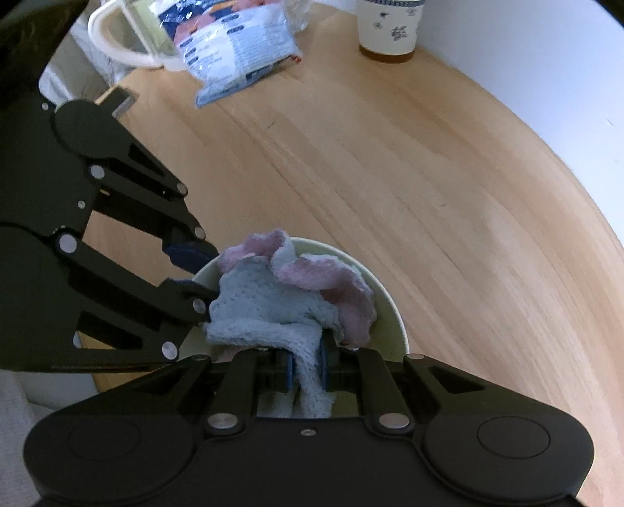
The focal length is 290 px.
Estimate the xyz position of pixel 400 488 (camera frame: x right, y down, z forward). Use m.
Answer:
(0.015, 0.035, 0.036)

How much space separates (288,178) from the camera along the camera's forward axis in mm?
228

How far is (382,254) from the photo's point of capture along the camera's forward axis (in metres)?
0.200

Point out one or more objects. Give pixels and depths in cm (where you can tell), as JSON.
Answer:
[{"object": "patterned cup", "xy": [390, 27], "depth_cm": 20.9}, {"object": "cloth", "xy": [280, 304], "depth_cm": 12.3}, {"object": "bowl", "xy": [390, 311], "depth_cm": 11.5}, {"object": "printed packet", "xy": [237, 51], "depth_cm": 23.0}, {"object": "clear jug", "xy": [137, 42]}]

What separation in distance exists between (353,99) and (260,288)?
0.730 feet

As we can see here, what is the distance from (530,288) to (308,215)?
18.3 cm

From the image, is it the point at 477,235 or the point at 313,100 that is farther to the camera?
the point at 313,100

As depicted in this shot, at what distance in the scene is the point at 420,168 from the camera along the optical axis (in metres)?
0.215

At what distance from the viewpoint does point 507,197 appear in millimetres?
198

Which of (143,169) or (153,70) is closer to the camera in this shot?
(143,169)

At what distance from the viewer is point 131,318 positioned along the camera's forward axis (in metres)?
0.095

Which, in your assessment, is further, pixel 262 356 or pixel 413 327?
pixel 413 327

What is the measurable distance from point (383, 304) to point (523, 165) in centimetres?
22.2

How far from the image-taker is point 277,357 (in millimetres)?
107

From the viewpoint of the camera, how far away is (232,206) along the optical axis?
0.748 feet

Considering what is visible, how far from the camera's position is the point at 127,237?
237mm

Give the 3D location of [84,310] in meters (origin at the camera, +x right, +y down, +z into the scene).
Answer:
(-0.069, 0.012, 0.071)

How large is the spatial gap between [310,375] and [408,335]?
0.097 meters
